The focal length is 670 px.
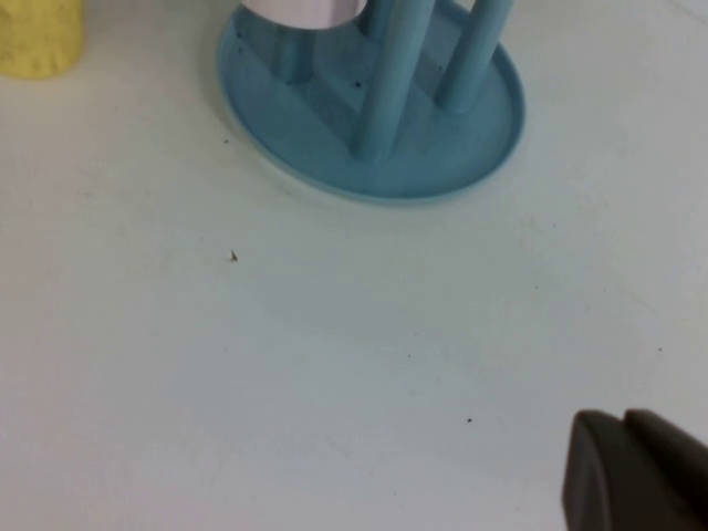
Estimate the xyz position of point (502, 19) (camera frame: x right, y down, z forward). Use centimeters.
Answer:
(8.3, -14.3, 37.0)

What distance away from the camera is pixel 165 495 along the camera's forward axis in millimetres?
278

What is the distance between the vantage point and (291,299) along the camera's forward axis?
334mm

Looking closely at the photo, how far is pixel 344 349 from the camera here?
326 mm

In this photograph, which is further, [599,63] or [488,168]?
[599,63]

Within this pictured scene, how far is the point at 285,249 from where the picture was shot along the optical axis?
1.143ft

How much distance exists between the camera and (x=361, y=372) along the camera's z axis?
322 millimetres

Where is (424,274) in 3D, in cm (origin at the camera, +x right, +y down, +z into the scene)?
(3.9, -0.3, 35.7)

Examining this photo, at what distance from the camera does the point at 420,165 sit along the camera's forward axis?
0.393 meters

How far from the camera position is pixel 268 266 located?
341 millimetres

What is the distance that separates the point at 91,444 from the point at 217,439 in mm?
51

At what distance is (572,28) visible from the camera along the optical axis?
0.489 m

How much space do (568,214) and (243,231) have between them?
0.191 meters

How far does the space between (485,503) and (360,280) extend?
12.3cm

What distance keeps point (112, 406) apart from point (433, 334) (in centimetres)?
15.5

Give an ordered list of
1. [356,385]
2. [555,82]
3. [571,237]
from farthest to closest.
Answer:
[555,82]
[571,237]
[356,385]

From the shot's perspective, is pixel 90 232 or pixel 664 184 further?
pixel 664 184

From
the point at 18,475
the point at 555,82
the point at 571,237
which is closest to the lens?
the point at 18,475

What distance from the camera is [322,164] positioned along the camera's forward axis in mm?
379

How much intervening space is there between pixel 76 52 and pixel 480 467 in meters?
0.311

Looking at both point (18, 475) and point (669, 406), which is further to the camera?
point (669, 406)

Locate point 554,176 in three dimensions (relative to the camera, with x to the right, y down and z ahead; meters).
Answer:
(0.124, -0.063, 0.412)

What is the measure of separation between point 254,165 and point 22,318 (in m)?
0.141
